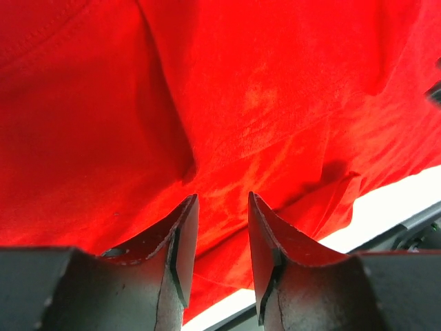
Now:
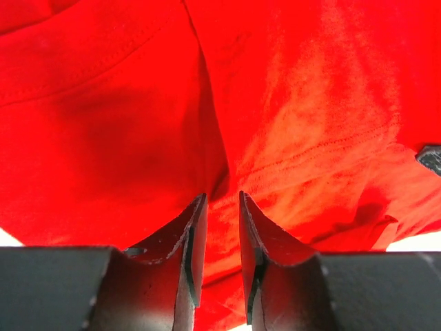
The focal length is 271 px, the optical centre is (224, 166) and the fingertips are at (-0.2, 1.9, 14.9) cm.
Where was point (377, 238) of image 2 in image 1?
[343, 193]
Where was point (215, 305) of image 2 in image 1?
[199, 281]
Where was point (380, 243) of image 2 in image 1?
[347, 198]
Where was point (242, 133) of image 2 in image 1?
[200, 102]
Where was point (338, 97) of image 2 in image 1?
[290, 56]
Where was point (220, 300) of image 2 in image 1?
[203, 275]
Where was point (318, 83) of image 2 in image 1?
[268, 43]
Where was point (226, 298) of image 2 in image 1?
[209, 272]
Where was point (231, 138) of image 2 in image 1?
[190, 108]
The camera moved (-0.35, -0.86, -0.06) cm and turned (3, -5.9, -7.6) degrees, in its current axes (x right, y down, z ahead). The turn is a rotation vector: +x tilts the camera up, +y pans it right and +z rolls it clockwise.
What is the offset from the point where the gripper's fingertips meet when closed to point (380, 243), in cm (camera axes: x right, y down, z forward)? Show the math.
In image 1: (347, 198)
Lens distortion: small
With the camera's turn undone = (347, 198) rotated by (-3, 5.9, 7.6) degrees = (377, 234)
Parallax in y = 234 - 243 = -9 px, too small to triangulate
Estimated depth: about 21.9 cm
Right of the camera: about 12.8 cm
Down from the camera: about 6.3 cm
Offset = (right, down, depth) - fingertips = (12.8, 6.3, 21.9) - (-0.2, 1.9, 14.9) = (13.0, 4.4, 7.0) cm
If I closed now, would that point be between the fingertips? no
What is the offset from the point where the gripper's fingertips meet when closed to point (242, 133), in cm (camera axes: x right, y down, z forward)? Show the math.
In image 1: (200, 102)
Lens distortion: small
With the camera's turn undone = (200, 102) rotated by (-3, 5.9, 7.6) degrees = (236, 116)
Parallax in y = 116 - 133 = -17 px
Pixels from centre = 116 - 166 = -50 px
Depth = (focal length * move down - pixels from centre * move ahead) / parallax = (271 * (-0.86) - (-50) * (-0.06)) / (-17) = (-233.06 - 3) / (-17) = -236.06 / (-17) = 13.9 cm
Right of the camera = (x - centre x) * depth / focal length = (242 - 224) * 13.9 / 271 = 0.9 cm
Down from the camera = (y - centre y) * depth / focal length = (133 - 166) * 13.9 / 271 = -1.7 cm
Offset = (right, down, depth) - fingertips = (0.9, -1.7, 13.9) - (-0.2, 1.9, 14.9) = (1.1, -3.6, -1.0) cm
If I closed now, would that point be between the fingertips? no
